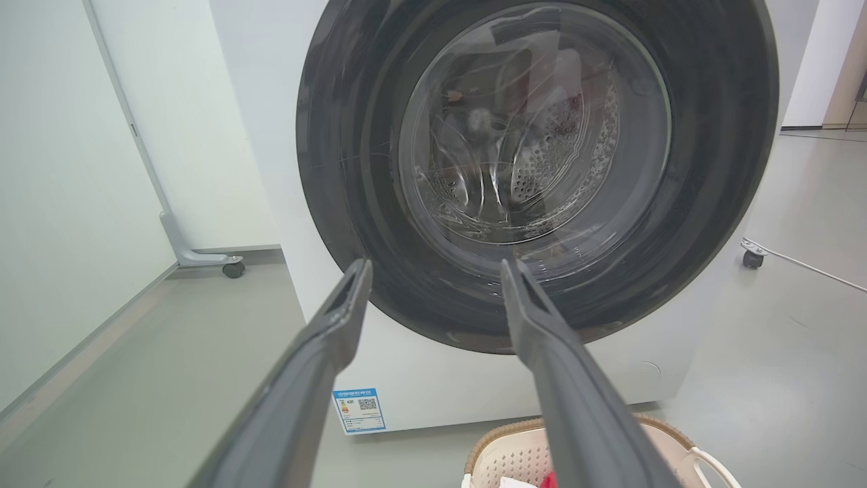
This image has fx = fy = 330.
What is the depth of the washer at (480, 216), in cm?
39.1
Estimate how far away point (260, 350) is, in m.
0.803
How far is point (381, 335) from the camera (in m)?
0.481
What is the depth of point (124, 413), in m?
0.657
